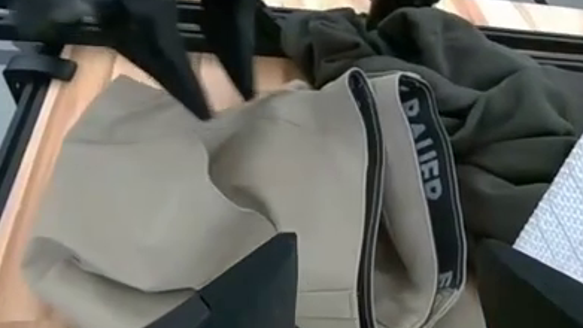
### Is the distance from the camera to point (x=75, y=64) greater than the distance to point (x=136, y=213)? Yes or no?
Yes

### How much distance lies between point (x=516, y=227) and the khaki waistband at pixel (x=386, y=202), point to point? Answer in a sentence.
The direct distance between point (x=516, y=227) and the khaki waistband at pixel (x=386, y=202) works out to 12.1 cm.

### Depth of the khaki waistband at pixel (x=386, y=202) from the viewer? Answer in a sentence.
The estimated depth of the khaki waistband at pixel (x=386, y=202) from the camera is 31.1 cm.

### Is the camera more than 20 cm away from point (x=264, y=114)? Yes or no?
Yes

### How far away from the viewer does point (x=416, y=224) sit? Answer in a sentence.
The distance from the camera to point (x=416, y=224) is 30.0 cm.

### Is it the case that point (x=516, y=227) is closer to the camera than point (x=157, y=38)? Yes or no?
No

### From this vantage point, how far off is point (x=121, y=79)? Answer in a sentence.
Point (x=121, y=79) sits 39.5 cm from the camera.

